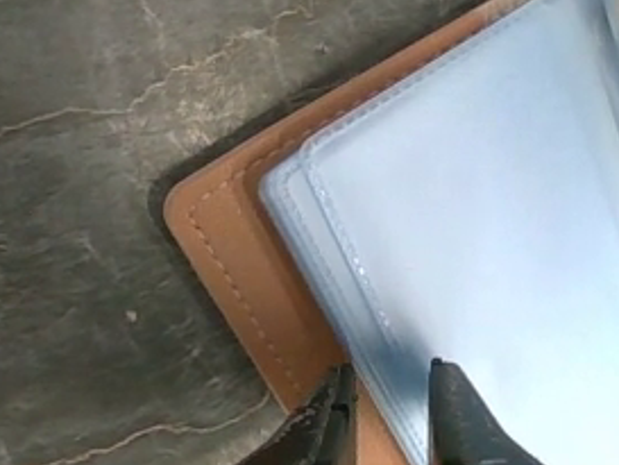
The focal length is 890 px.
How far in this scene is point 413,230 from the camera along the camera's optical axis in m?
0.143

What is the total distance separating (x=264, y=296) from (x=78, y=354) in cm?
2.9

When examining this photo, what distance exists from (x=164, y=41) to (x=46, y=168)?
25mm

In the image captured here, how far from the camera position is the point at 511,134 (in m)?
0.146

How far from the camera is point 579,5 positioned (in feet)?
0.481

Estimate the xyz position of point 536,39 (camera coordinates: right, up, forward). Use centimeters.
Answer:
(3.7, 3.2, 14.4)

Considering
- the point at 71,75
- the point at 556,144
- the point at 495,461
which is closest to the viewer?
the point at 495,461

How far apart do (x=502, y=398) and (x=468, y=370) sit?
0.010 meters

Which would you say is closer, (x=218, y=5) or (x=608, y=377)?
(x=218, y=5)

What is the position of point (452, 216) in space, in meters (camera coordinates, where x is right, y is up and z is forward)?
(0.024, 0.003, 0.145)

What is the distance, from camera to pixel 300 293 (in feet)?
0.471

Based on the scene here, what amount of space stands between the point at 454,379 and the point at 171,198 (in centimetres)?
5.1

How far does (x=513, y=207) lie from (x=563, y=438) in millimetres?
49

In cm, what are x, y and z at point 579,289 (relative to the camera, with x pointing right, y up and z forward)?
(4.9, -1.0, 15.8)

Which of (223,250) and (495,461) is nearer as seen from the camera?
(495,461)

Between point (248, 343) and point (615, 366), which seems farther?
point (615, 366)

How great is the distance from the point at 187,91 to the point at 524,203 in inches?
2.31

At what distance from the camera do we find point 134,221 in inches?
5.33

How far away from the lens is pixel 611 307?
0.532ft

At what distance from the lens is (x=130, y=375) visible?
5.51 inches

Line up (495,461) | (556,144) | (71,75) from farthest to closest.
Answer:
(556,144), (71,75), (495,461)

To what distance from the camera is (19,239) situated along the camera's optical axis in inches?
5.11

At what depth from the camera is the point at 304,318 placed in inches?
5.70
